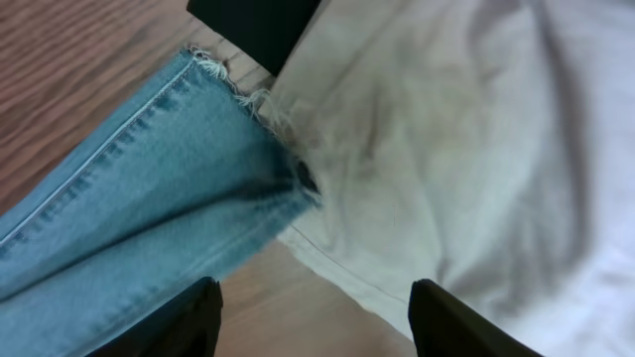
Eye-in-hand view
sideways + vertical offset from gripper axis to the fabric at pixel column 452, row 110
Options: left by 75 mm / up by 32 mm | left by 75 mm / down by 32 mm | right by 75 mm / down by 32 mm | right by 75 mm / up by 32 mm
right by 75 mm / up by 32 mm
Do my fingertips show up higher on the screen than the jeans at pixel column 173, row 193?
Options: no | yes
no
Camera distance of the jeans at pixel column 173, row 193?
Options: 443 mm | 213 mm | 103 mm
213 mm
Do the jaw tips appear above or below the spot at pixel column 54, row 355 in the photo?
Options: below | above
above
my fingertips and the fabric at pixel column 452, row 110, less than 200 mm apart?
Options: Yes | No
Yes
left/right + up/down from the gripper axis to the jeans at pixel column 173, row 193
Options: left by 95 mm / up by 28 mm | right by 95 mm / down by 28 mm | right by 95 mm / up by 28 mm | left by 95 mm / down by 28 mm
left by 95 mm / down by 28 mm
